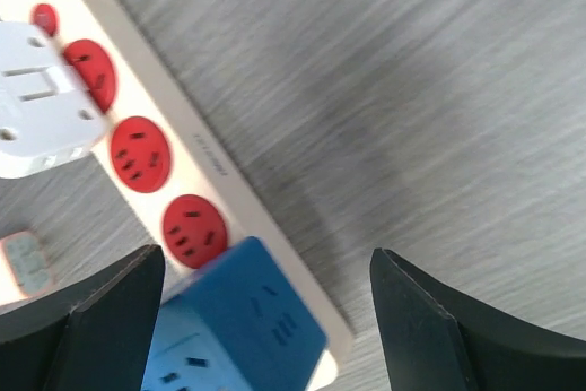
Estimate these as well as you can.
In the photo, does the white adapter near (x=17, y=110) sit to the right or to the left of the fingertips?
left
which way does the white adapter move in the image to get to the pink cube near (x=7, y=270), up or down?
down
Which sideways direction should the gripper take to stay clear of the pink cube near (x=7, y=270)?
right
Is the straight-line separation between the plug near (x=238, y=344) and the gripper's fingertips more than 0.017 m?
yes
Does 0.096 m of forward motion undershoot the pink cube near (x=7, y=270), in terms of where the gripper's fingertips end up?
no
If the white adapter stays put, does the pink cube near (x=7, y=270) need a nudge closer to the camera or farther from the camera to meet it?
closer
